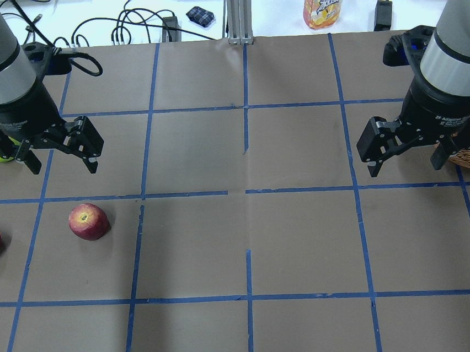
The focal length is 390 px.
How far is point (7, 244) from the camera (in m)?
0.865
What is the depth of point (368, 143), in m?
0.479
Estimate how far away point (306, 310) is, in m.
0.768
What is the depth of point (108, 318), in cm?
78.4
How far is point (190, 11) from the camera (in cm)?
122.2
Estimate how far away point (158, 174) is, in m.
0.916
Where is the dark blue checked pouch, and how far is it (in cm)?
(202, 17), 120.8 cm
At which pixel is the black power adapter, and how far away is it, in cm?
(382, 13), 115.8 cm
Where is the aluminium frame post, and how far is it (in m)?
(238, 12), 0.975 m
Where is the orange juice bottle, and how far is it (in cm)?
(316, 13), 114.3 cm
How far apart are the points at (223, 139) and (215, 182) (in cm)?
11.9
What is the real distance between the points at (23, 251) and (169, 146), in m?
0.404
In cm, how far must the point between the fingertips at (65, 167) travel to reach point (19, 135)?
12.5
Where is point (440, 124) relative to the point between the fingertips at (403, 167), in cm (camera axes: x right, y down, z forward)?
-1.6, -3.6, -13.1
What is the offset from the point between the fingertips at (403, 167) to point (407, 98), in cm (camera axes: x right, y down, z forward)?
-4.3, -6.9, -11.3
